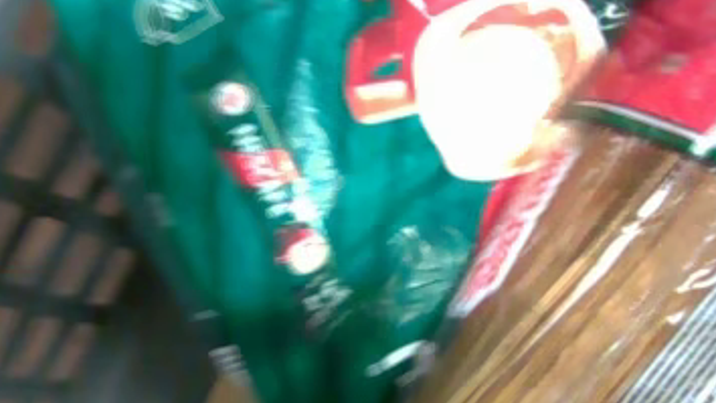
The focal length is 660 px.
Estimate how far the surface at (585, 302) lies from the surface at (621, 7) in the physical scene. 8 cm
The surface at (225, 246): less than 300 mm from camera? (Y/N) Y
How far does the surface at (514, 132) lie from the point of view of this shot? 18 cm
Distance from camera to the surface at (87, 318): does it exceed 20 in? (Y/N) N
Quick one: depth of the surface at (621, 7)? 19 cm
